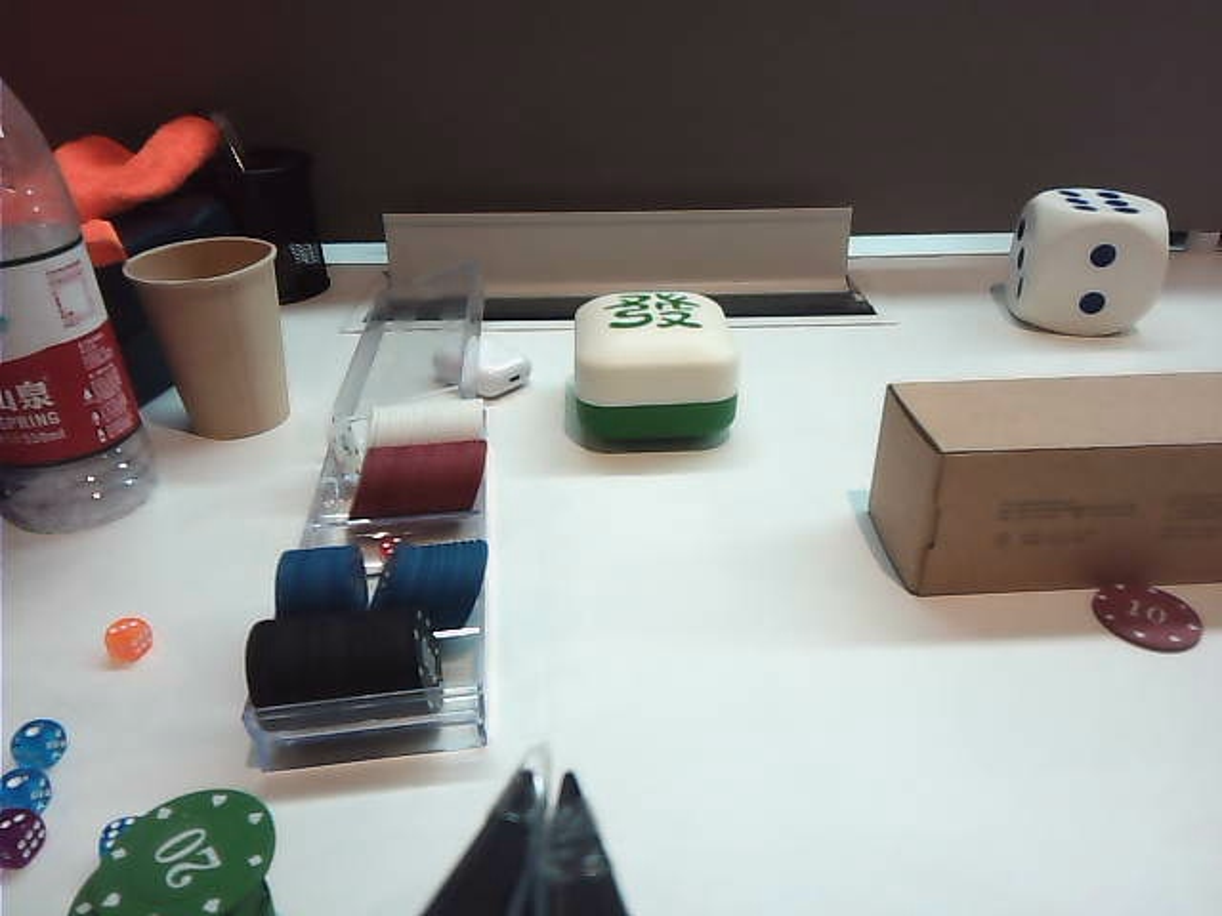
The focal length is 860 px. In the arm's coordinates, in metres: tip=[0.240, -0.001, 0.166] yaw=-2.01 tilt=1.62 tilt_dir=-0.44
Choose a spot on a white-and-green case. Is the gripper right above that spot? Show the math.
White-and-green case: pixel (657, 369)
Spot straight below the gripper: below the image
Error right in the image ≈ 0.017 m
Error up in the image ≈ 0.342 m
Image right, in the arm's axes = (cos(yaw), sin(yaw)) = (cos(-2.01), sin(-2.01)) = (-0.425, -0.905)
Image up, in the arm's axes = (-sin(yaw), cos(yaw)) = (0.905, -0.425)
Move = error right × image right + error up × image up = 0.017 × (-0.425, -0.905) + 0.342 × (0.905, -0.425) = (0.302, -0.161) m
Target = tip + move = (0.240, -0.001) + (0.302, -0.161) = (0.542, -0.162) m
Length of the move = √(0.302² + (-0.161)²) = 0.342 m
Lined up (within 0.02 m)? 0.342 ≥ 0.02, so no
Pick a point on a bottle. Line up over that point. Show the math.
Bottle: pixel (58, 344)
Spot straight below the gripper: below the image
Error right in the image ≈ -0.233 m
Error up in the image ≈ 0.278 m
Image right, in the arm's axes = (cos(yaw), sin(yaw)) = (cos(-2.01), sin(-2.01)) = (-0.425, -0.905)
Image up, in the arm's axes = (-sin(yaw), cos(yaw)) = (0.905, -0.425)
Move = error right × image right + error up × image up = -0.233 × (-0.425, -0.905) + 0.278 × (0.905, -0.425) = (0.351, 0.093) m
Target = tip + move = (0.240, -0.001) + (0.351, 0.093) = (0.591, 0.092) m
Length of the move = √(0.351² + 0.093²) = 0.363 m
Lined up to begin with (within 0.02 m)? 0.363 ≥ 0.02, so no
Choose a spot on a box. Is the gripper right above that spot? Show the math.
Box: pixel (1049, 478)
Spot straight below the gripper: below the image
Error right in the image ≈ 0.163 m
Error up in the image ≈ 0.228 m
Image right, in the arm's axes = (cos(yaw), sin(yaw)) = (cos(-2.01), sin(-2.01)) = (-0.425, -0.905)
Image up, in the arm's axes = (-sin(yaw), cos(yaw)) = (0.905, -0.425)
Move = error right × image right + error up × image up = 0.163 × (-0.425, -0.905) + 0.228 × (0.905, -0.425) = (0.137, -0.244) m
Target = tip + move = (0.240, -0.001) + (0.137, -0.244) = (0.377, -0.245) m
Length of the move = √(0.137² + (-0.244)²) = 0.280 m
Lined up (within 0.02 m)? 0.280 ≥ 0.02, so no
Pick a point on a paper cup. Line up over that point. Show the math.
Paper cup: pixel (209, 336)
Spot straight below the gripper: below the image
Error right in the image ≈ -0.210 m
Error up in the image ≈ 0.355 m
Image right, in the arm's axes = (cos(yaw), sin(yaw)) = (cos(-2.01), sin(-2.01)) = (-0.425, -0.905)
Image up, in the arm's axes = (-sin(yaw), cos(yaw)) = (0.905, -0.425)
Move = error right × image right + error up × image up = -0.210 × (-0.425, -0.905) + 0.355 × (0.905, -0.425) = (0.411, 0.039) m
Target = tip + move = (0.240, -0.001) + (0.411, 0.039) = (0.651, 0.038) m
Length of the move = √(0.411² + 0.039²) = 0.413 m
Lined up to begin with (within 0.02 m)? 0.413 ≥ 0.02, so no
